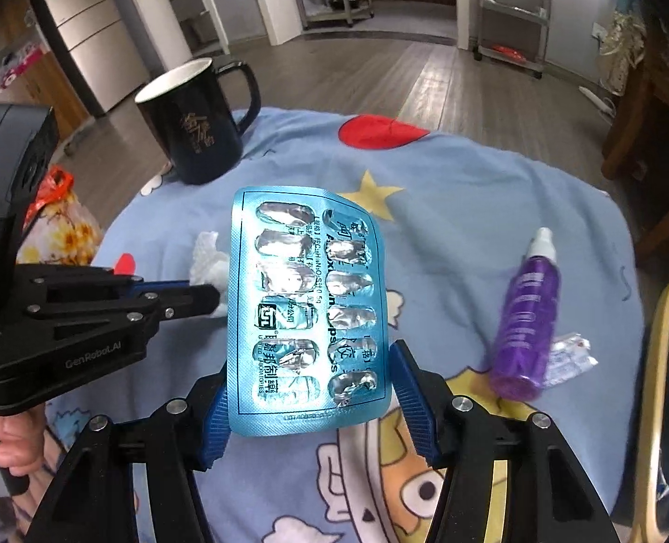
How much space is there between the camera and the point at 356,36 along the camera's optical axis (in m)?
1.27

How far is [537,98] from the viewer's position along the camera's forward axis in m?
0.73

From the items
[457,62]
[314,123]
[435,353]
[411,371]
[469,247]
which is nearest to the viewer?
[411,371]

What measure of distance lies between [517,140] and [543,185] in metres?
0.57

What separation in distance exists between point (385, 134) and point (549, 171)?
0.547 feet

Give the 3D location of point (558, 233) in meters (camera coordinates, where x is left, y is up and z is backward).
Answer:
(-0.179, 0.031, -0.177)

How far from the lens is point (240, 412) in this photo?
84mm

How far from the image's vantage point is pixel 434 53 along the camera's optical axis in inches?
39.35

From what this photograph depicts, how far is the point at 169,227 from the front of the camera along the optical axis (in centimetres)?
23.4

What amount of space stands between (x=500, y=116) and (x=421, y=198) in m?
0.76

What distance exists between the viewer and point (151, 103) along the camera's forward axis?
175 mm

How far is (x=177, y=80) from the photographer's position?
8.03 inches

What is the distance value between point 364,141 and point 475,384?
0.22m

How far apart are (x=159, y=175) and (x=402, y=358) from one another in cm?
32.8

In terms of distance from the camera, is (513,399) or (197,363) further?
(197,363)

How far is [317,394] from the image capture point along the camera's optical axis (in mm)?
96

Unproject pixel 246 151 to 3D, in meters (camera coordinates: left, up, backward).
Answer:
(0.092, 0.128, -0.276)

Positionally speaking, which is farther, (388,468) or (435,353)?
(435,353)

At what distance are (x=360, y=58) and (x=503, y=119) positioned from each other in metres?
0.71

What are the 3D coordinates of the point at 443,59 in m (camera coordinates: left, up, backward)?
(-0.490, 0.928, -0.942)

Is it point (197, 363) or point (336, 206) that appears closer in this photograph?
point (336, 206)

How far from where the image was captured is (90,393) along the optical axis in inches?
6.16

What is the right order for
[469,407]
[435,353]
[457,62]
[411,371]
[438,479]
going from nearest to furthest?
1. [469,407]
2. [411,371]
3. [438,479]
4. [435,353]
5. [457,62]
